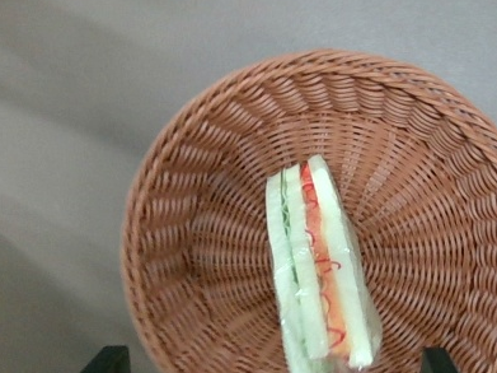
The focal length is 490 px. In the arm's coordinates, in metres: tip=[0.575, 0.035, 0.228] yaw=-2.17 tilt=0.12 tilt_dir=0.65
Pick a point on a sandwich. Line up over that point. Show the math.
Sandwich: at (317, 275)
Where the gripper would land: (320, 251)
Error right in the picture ≈ -0.001 m
Error up in the picture ≈ -0.013 m
Picture right, in the arm's axes = (cos(yaw), sin(yaw)) = (cos(-2.17), sin(-2.17)) = (-0.564, -0.826)
Picture up, in the arm's axes = (-sin(yaw), cos(yaw)) = (0.826, -0.564)
Move = error right × picture right + error up × picture up = -0.001 × (-0.564, -0.826) + (-0.013) × (0.826, -0.564) = (-0.010, 0.008) m
Target = tip + move = (0.575, 0.035) + (-0.010, 0.008) = (0.565, 0.043) m
Length of the move = √((-0.010)² + 0.008²) = 0.013 m
Lined up before moving (within 0.02 m)? 0.013 < 0.02, so yes
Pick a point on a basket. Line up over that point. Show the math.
Basket: at (427, 253)
Where the gripper would land: (320, 251)
Error right in the picture ≈ 0.074 m
Error up in the picture ≈ -0.018 m
Picture right, in the arm's axes = (cos(yaw), sin(yaw)) = (cos(-2.17), sin(-2.17)) = (-0.564, -0.826)
Picture up, in the arm's axes = (-sin(yaw), cos(yaw)) = (0.826, -0.564)
Move = error right × picture right + error up × picture up = 0.074 × (-0.564, -0.826) + (-0.018) × (0.826, -0.564) = (-0.057, -0.051) m
Target = tip + move = (0.575, 0.035) + (-0.057, -0.051) = (0.518, -0.016) m
Length of the move = √((-0.057)² + (-0.051)²) = 0.076 m
Lined up before moving (within 0.02 m)? 0.076 ≥ 0.02, so no
